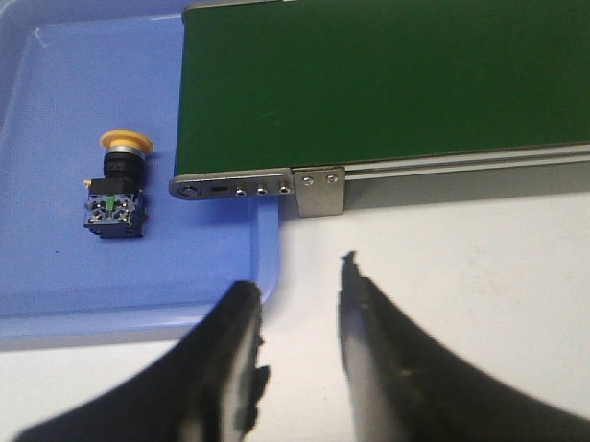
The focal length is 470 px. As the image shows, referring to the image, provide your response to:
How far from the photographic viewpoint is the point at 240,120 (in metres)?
0.316

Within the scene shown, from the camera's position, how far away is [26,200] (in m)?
0.381

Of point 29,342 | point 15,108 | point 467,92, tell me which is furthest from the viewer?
point 15,108

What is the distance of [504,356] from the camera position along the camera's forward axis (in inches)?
12.33

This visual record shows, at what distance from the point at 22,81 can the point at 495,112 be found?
1.337ft

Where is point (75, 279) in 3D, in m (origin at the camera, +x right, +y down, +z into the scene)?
(-0.161, 0.043, 0.352)

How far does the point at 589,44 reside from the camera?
318mm

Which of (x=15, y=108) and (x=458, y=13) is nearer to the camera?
(x=458, y=13)

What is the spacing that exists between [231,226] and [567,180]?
256mm

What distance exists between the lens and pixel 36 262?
35.9 centimetres

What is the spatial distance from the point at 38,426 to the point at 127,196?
11.72 inches

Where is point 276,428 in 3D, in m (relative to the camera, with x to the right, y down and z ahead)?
(-0.011, 0.130, 0.305)

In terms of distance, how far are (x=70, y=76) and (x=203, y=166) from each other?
22.1cm

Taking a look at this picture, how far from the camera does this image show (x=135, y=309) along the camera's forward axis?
32.4 centimetres

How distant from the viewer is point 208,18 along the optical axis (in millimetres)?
355

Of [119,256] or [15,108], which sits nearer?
[119,256]

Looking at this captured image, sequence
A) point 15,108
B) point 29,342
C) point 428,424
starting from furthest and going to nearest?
point 15,108 → point 29,342 → point 428,424

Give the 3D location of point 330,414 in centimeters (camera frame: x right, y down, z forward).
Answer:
(2.3, 12.3, 30.6)

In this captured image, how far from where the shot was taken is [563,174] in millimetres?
355

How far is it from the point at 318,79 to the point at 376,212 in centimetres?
10.8

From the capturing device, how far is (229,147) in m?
0.308

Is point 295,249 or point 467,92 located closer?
point 467,92

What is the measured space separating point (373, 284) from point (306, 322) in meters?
0.226
